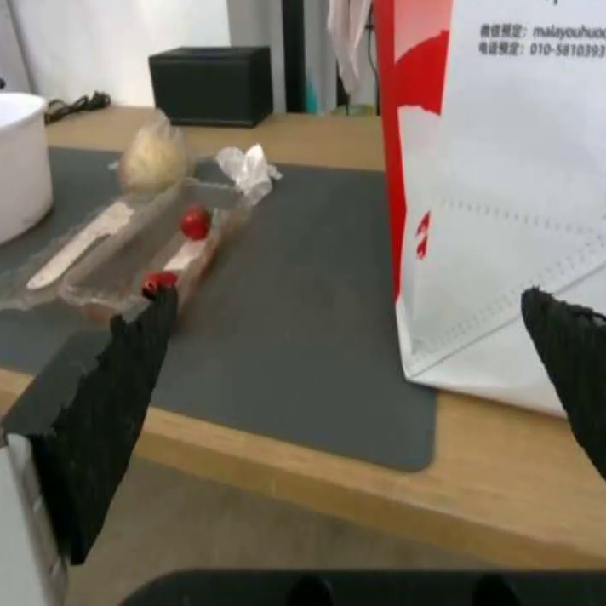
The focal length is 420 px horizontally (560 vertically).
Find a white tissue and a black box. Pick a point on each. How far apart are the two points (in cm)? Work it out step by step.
White tissue: pixel (247, 168), depth ≈ 51.8 cm
Black box: pixel (208, 85), depth ≈ 76.3 cm
Difference across the image ≈ 20.8 cm
Depth difference = 76.3 − 51.8 = 24.5 cm
Straight-line distance = √(difference across the image² + depth difference²) = √(20.8² + 24.5²) = 32.1 cm
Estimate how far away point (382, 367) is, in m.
0.305
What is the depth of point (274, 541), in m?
1.147
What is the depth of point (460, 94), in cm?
21.7
